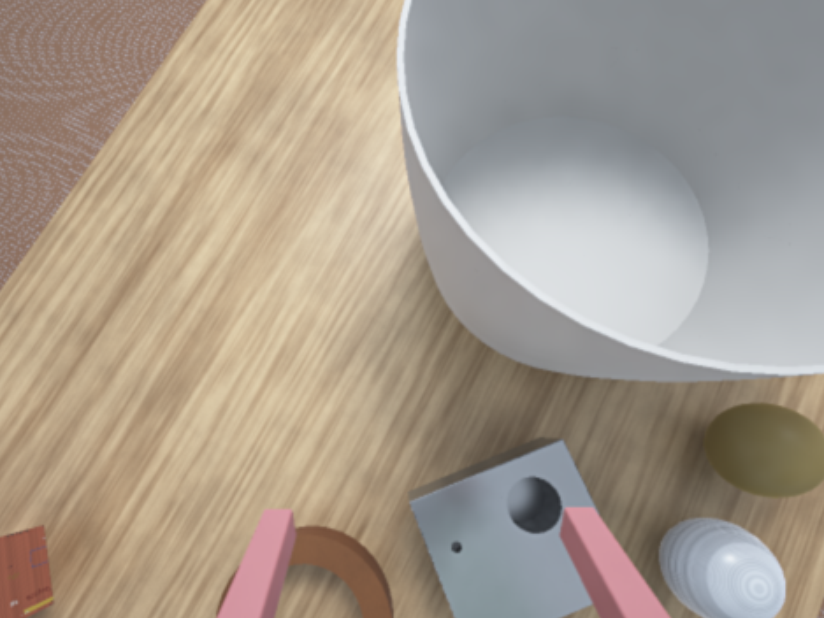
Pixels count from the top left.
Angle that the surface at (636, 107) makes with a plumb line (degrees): 12
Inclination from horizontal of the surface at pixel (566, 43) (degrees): 81
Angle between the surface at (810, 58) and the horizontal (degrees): 83
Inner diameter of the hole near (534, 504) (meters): 0.032
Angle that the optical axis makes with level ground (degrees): 73
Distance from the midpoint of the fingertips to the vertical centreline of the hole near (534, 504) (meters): 0.072
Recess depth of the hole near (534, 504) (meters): 0.030
